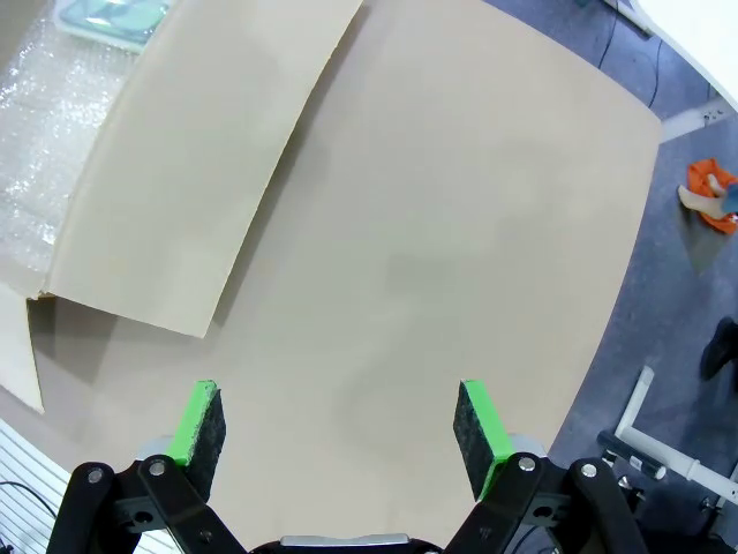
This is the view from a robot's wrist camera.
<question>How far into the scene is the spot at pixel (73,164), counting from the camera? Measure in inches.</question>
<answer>~12.0 inches</answer>
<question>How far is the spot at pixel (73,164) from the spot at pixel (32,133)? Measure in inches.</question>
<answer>~3.0 inches</answer>
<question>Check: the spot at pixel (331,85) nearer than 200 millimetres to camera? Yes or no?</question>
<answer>No</answer>
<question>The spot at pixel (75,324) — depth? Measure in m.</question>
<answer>~0.313 metres</answer>
